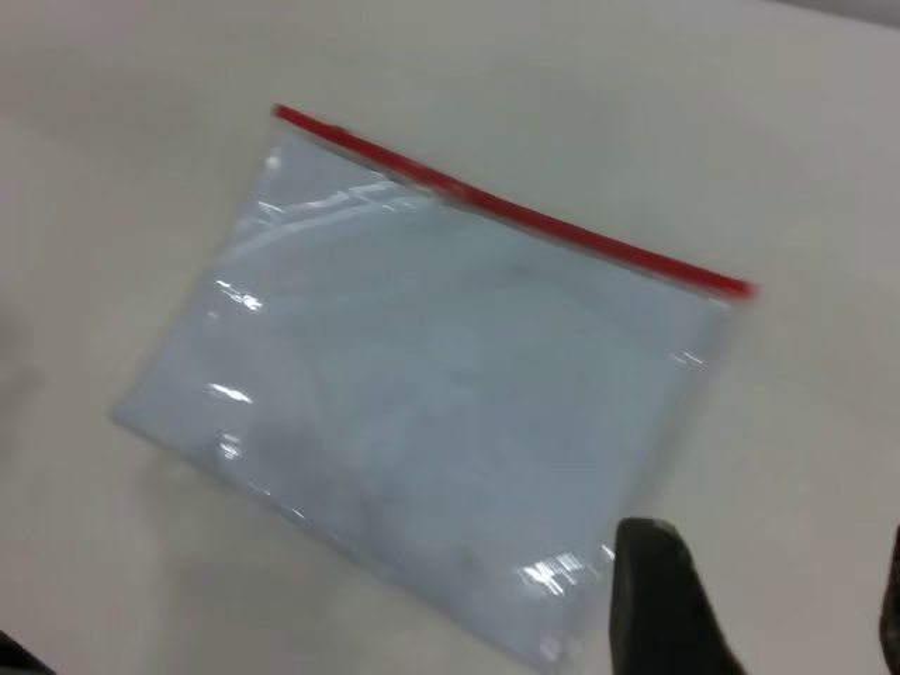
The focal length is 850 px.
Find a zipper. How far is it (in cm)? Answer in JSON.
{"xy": [519, 213], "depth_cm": 52.2}
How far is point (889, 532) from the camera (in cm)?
40.9
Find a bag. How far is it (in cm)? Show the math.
Pixel: (436, 378)
Edges: (337, 548), (508, 201)
Apparent size = √((508 − 337)² + (548 − 201)²) = 387 px
Real size ≈ 23.0 cm
Distance = focal length × real size / apparent size = 850 × 23.0 / 387 = 50.5 cm
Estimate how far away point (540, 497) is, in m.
0.451
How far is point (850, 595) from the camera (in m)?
0.409
